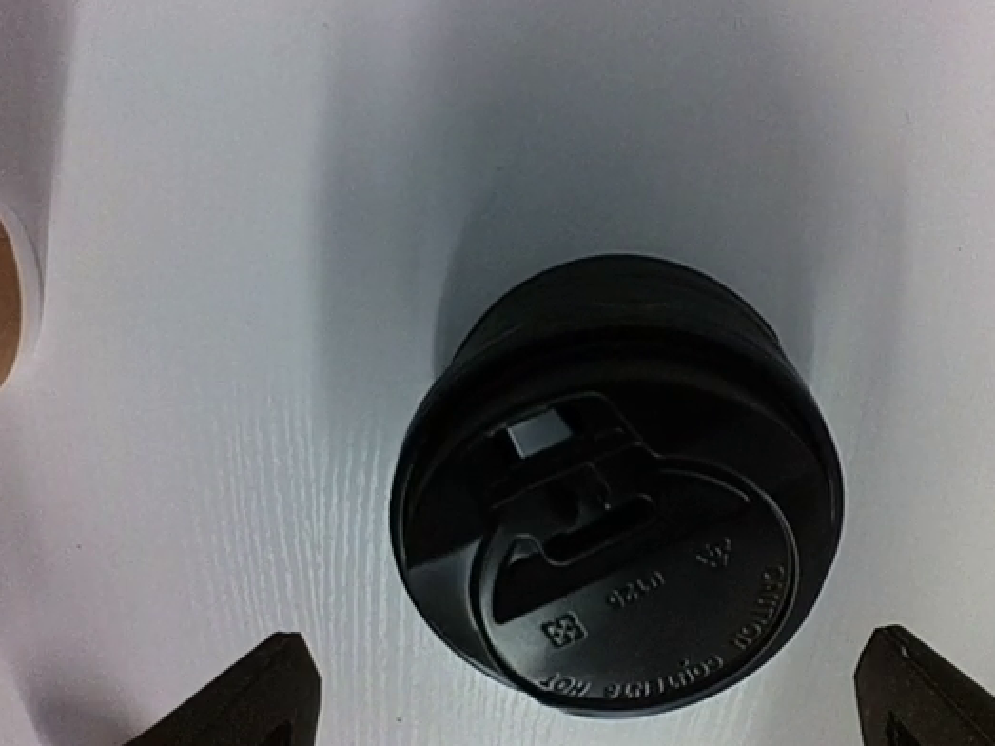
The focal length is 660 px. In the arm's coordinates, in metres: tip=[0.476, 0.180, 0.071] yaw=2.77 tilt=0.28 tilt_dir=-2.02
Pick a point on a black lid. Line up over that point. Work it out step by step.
Black lid: pixel (619, 480)
Spot straight below the gripper: (584, 615)
Gap right in the image: about 0.007 m
Gap up in the image: about 0.027 m
Image right, in the arm's axes = (cos(yaw), sin(yaw)) = (cos(2.77), sin(2.77)) = (-0.932, 0.363)
Image up, in the arm's axes = (-sin(yaw), cos(yaw)) = (-0.363, -0.932)
Move = gap right * image right + gap up * image up = 0.007 * (-0.932, 0.363) + 0.027 * (-0.363, -0.932) = (-0.016, -0.023) m
Target = tip + move = (0.476, 0.180) + (-0.016, -0.023) = (0.460, 0.157) m
Distance to move = sqrt((-0.016)^2 + (-0.023)^2) = 0.028 m
Lined up already (within 0.02 m)? 0.028 >= 0.02, so no
